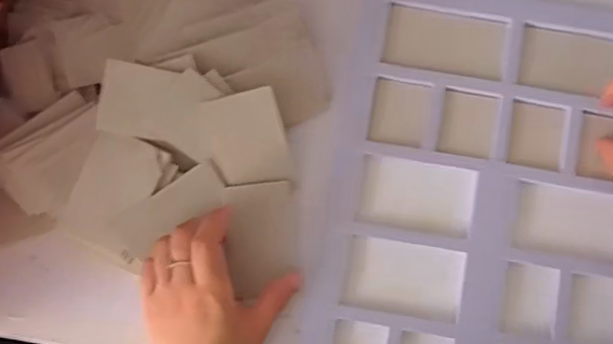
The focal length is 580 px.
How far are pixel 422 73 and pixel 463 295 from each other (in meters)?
0.179

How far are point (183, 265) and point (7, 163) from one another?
15.4 centimetres

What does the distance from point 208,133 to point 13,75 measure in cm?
16.8

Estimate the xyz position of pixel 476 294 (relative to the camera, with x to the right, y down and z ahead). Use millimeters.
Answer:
(131, 94, 447)

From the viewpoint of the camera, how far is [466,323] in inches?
17.42

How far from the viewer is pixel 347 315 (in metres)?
0.448

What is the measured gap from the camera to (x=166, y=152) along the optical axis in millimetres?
440

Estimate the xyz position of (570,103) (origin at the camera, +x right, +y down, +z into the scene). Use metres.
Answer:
(0.212, -0.055, 0.466)

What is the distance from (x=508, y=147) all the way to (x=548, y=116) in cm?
4.1

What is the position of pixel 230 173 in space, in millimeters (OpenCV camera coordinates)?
(-59, 1, 450)

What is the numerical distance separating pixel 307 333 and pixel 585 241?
22.8 cm

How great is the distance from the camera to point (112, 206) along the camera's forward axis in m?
0.440

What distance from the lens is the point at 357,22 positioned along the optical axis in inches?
18.61

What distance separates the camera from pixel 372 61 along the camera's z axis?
1.547ft

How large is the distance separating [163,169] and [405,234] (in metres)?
0.194

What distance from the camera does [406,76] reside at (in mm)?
471

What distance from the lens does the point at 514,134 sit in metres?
0.468

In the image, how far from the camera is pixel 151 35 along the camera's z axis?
1.440 feet
